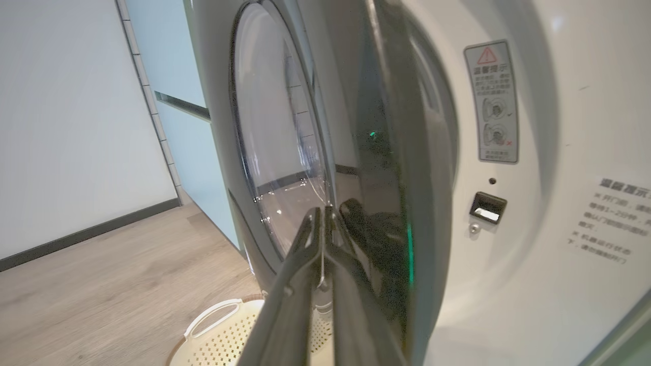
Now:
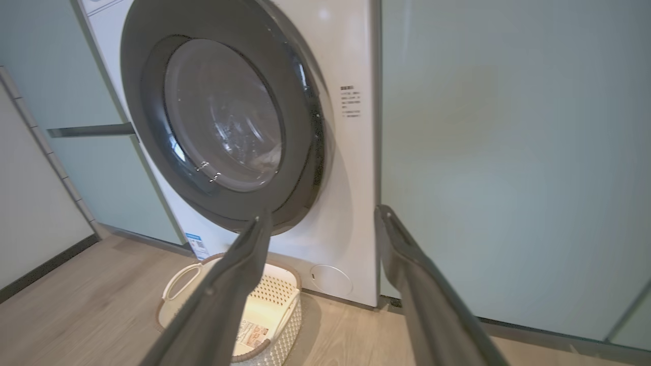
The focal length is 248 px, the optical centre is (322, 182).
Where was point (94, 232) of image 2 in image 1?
[178, 196]
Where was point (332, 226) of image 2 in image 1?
out of view
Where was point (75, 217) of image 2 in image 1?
[164, 179]
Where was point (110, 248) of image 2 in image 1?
[185, 217]
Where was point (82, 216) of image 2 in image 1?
[170, 180]
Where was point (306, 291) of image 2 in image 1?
out of view
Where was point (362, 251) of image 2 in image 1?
out of view
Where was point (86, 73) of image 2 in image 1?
[180, 44]
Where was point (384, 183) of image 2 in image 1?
out of view
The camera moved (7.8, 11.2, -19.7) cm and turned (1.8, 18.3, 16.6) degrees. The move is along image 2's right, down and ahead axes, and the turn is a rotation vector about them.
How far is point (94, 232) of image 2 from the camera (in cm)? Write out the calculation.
Match in image 1: (178, 196)
Lens distortion: too large to triangulate
Depth by eye ≈ 109.5 cm
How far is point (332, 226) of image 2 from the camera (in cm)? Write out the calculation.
Match in image 1: out of view, so can't triangulate
Depth by eye ≈ 50.4 cm
